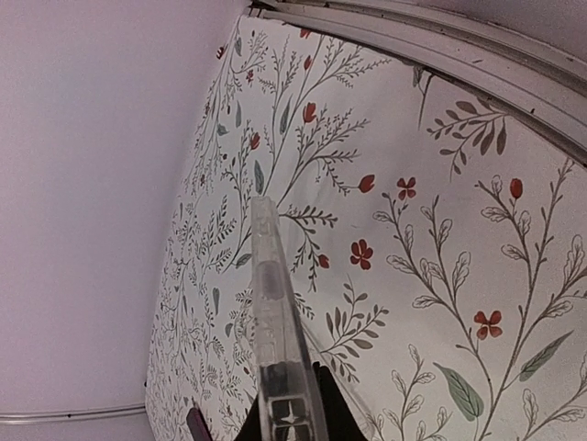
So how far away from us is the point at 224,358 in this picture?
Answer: Somewhere near 12.2in.
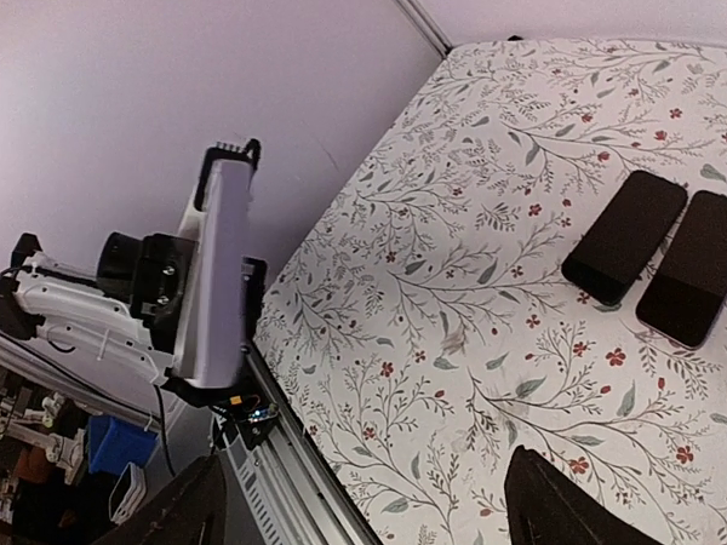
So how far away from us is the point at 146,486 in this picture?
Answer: Somewhere near 27.2in.
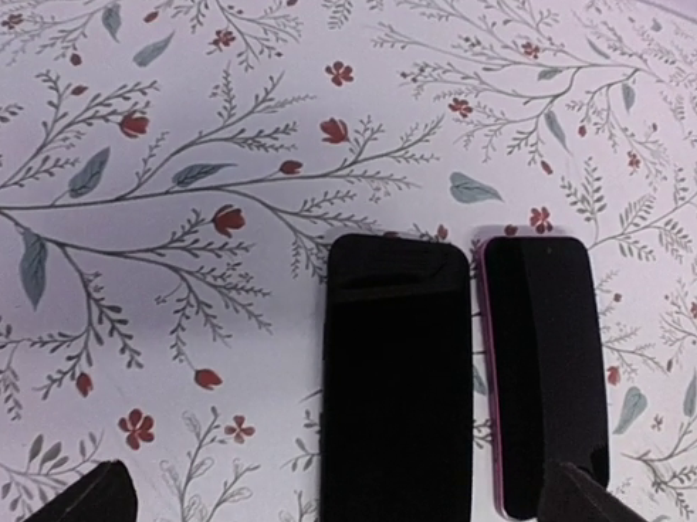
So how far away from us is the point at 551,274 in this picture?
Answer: Somewhere near 9.5in.
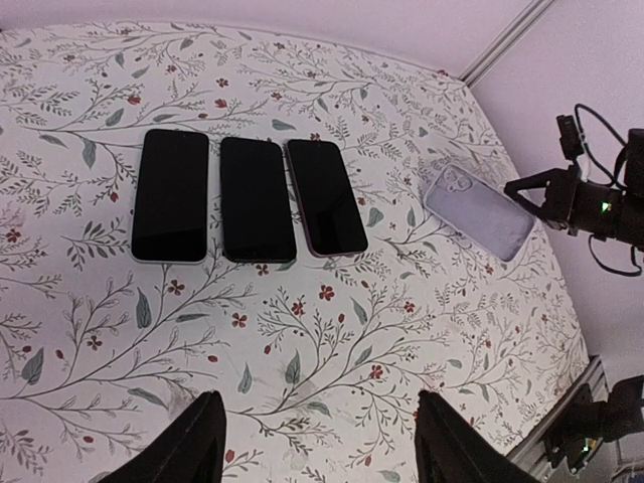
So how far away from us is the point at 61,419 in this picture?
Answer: Somewhere near 7.5in.
